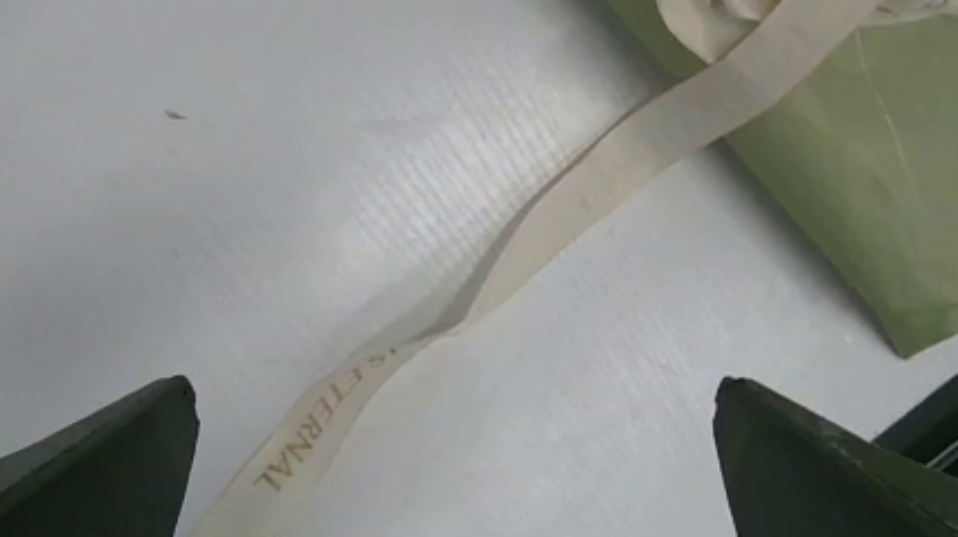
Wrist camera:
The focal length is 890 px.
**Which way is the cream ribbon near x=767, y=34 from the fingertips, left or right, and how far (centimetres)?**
Right by 10.7 centimetres.

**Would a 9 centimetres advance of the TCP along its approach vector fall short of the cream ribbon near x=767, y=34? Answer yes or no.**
Yes.

